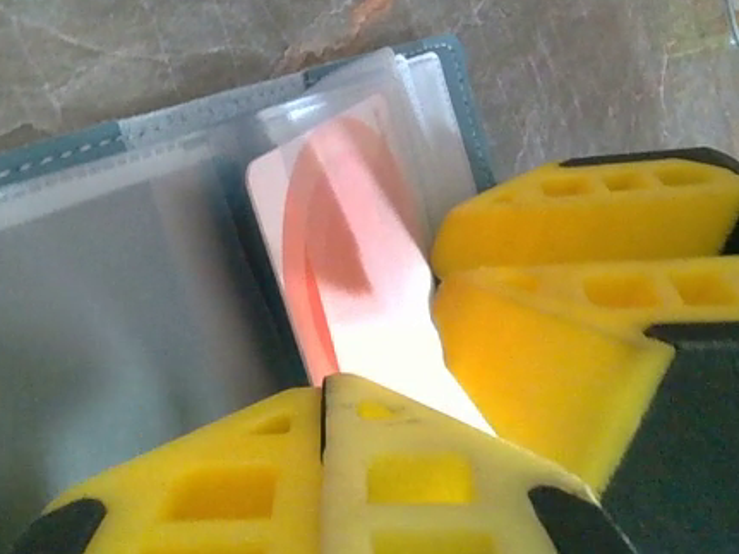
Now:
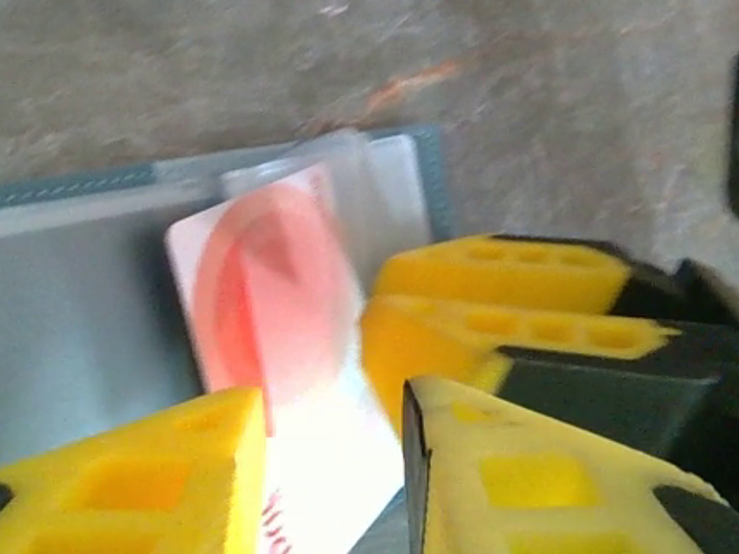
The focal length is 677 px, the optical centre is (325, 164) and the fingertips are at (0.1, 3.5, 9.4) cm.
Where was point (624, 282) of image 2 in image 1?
out of view
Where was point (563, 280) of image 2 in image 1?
[669, 208]
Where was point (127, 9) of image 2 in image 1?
out of view
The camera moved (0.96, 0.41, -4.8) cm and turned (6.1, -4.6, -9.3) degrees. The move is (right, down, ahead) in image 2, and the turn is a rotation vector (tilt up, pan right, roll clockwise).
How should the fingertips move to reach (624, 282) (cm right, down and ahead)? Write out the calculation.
Same point in image 1: out of view, so can't triangulate
Depth ≈ 16.7 cm
Right of the camera = (x - centre x) * depth / focal length = (624 - 325) * 16.7 / 677 = 7.4 cm
Down from the camera = (y - centre y) * depth / focal length = (282 - 164) * 16.7 / 677 = 2.9 cm
Offset = (right, down, depth) - fingertips = (7.4, 2.9, 16.7) - (0.1, 3.5, 9.4) = (7.3, -0.6, 7.3) cm
Would the fingertips close on that exact spot? no
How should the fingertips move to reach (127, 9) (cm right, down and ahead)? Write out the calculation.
Same point in image 1: out of view, so can't triangulate
Depth ≈ 14.6 cm
Right of the camera = (x - centre x) * depth / focal length = (127 - 325) * 14.6 / 677 = -4.3 cm
Down from the camera = (y - centre y) * depth / focal length = (9 - 164) * 14.6 / 677 = -3.3 cm
Offset = (right, down, depth) - fingertips = (-4.3, -3.3, 14.6) - (0.1, 3.5, 9.4) = (-4.4, -6.8, 5.2) cm
Would the fingertips close on that exact spot? no
